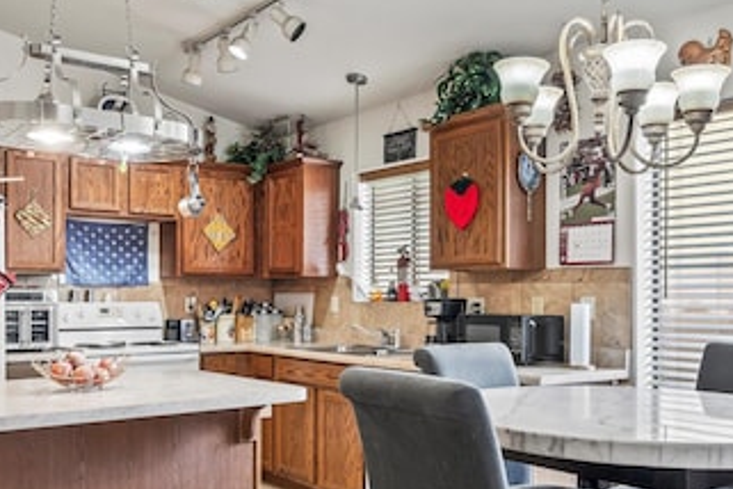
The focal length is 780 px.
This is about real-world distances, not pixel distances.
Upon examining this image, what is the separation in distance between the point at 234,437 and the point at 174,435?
0.25 meters

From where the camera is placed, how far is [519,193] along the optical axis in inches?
160

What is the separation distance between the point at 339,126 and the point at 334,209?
1.94 feet

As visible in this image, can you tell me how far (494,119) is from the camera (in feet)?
13.3

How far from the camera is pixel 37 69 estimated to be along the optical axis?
5038mm

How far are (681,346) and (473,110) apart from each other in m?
1.55

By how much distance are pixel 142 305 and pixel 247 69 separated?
177 cm

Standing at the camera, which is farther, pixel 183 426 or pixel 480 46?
pixel 480 46

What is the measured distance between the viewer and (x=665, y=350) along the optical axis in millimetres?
3691

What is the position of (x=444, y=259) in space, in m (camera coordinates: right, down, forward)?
(0.42, 0.09, 4.38)

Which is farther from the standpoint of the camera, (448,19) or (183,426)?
(448,19)

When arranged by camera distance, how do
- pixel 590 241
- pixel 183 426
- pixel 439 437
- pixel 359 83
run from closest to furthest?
pixel 439 437, pixel 183 426, pixel 590 241, pixel 359 83

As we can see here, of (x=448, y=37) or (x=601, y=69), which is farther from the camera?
(x=448, y=37)

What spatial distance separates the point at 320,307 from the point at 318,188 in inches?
35.1

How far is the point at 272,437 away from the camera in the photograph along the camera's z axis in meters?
5.02

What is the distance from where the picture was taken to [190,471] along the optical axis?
9.22 ft

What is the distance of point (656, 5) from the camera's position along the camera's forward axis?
3538mm

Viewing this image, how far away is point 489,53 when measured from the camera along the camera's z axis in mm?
4198

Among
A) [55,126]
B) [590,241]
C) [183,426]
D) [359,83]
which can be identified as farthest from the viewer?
[359,83]

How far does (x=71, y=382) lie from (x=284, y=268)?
291 cm

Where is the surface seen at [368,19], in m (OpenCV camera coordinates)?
(0.00, -1.15, 4.10)

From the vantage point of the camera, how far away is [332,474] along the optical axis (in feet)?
14.6

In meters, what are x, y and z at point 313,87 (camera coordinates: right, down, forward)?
(-0.35, -1.01, 5.13)
